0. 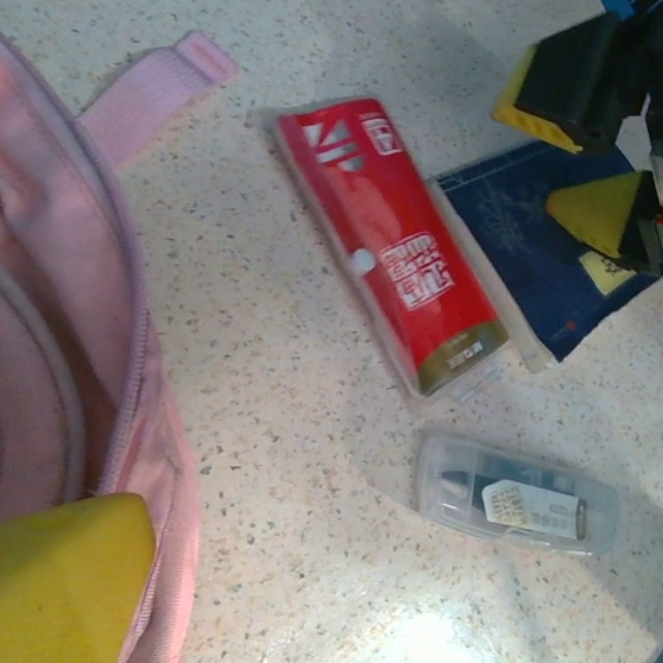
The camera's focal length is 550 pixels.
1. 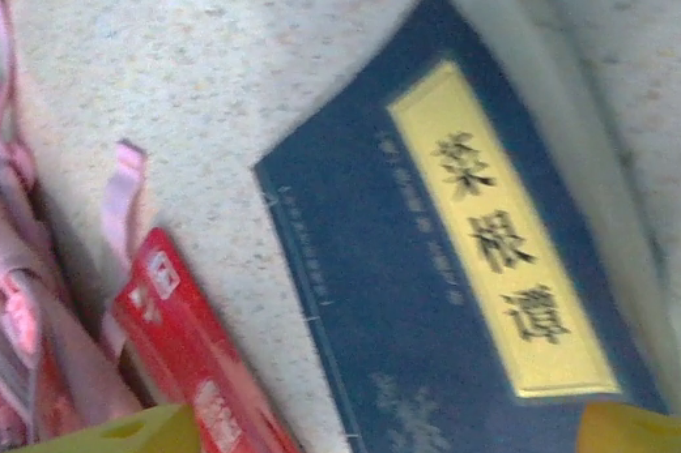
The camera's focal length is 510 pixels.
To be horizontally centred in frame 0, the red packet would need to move left.
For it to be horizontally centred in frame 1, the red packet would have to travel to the right.
